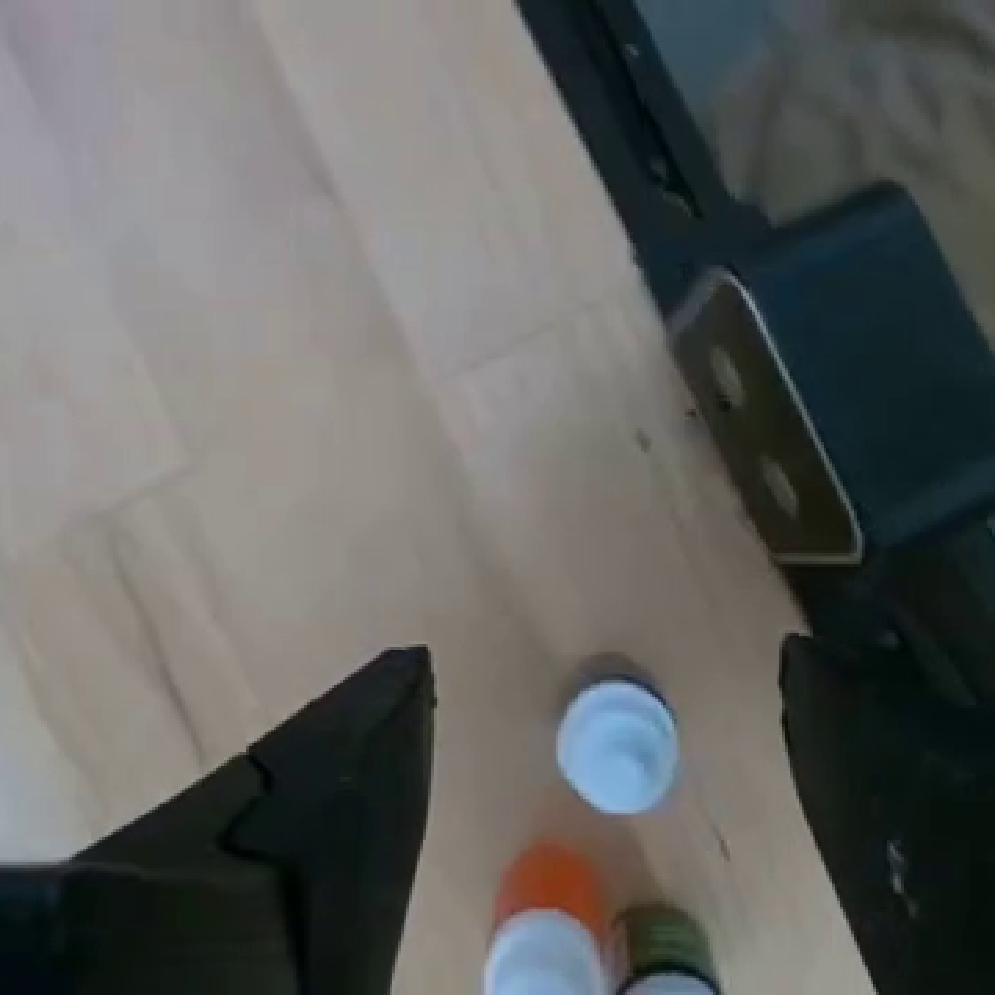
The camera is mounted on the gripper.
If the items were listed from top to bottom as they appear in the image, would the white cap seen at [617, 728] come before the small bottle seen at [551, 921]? yes
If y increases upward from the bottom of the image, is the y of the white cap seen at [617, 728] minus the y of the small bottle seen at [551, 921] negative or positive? positive
